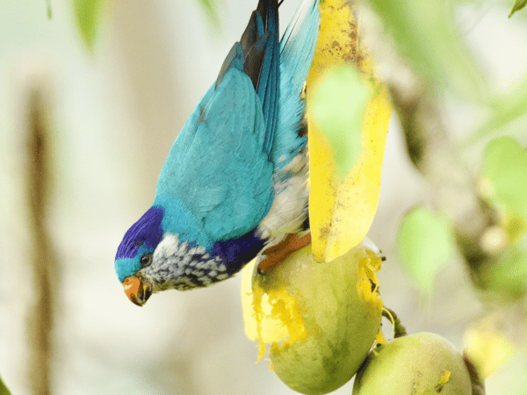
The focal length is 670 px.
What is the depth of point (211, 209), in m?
0.31
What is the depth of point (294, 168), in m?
0.31
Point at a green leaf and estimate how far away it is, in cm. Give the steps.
Pixel: (341, 113)
Edges: (338, 67), (345, 175)
Apparent span = √((345 - 338)² + (175 - 67)²) = 108 px
Real span ≈ 3.8 cm
Distance = focal length · real span / apparent span = 670 · 3.8 / 108 = 23.6 cm
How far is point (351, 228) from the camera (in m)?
0.25
